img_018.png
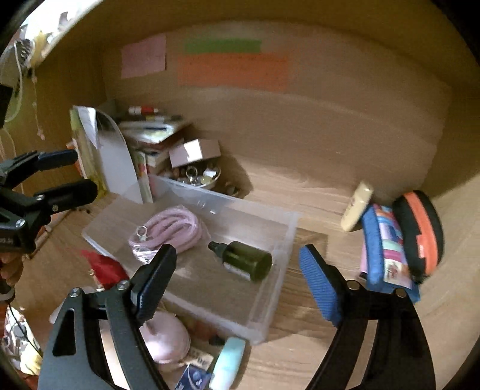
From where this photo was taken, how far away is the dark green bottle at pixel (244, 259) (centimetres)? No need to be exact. 20 centimetres
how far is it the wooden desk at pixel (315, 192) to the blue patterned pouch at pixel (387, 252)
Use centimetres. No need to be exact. 19 centimetres
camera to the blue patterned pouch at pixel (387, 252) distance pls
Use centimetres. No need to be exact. 19 centimetres
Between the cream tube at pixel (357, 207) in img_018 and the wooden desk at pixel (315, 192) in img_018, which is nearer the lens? the cream tube
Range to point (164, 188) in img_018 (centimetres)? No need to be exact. 31 centimetres
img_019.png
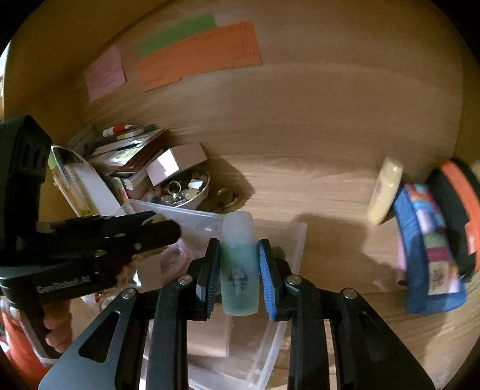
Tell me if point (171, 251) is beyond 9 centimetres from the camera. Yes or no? yes
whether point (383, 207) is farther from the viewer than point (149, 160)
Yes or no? no
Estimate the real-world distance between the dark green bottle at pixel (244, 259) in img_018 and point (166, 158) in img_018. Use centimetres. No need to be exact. 24 centimetres
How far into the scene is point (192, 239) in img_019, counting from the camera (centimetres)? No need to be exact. 24 centimetres
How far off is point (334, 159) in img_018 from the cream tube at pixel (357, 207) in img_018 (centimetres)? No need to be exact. 10 centimetres
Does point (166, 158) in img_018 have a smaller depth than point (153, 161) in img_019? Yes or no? no
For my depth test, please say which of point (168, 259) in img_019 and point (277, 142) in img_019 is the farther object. point (277, 142) in img_019
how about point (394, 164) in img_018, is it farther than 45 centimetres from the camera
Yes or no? no
